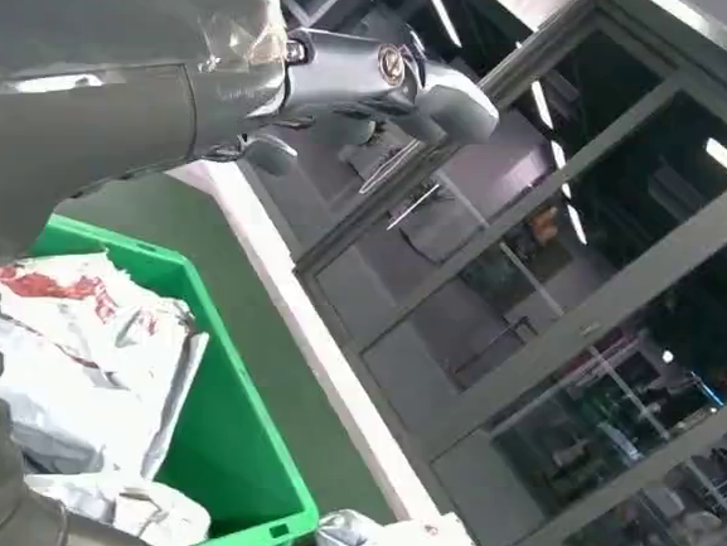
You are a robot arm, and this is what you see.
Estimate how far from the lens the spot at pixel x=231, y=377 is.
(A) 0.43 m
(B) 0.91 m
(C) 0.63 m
(A) 0.43 m
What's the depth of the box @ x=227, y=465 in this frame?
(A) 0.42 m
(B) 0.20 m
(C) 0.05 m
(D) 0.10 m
(A) 0.42 m
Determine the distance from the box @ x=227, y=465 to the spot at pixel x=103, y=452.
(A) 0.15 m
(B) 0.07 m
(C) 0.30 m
(A) 0.15 m
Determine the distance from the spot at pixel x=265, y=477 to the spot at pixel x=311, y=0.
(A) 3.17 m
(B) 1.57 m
(A) 3.17 m
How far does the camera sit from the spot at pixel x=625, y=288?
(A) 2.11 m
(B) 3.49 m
(A) 2.11 m
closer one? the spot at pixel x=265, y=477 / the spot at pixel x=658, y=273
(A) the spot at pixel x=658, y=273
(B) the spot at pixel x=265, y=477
(B) the spot at pixel x=265, y=477
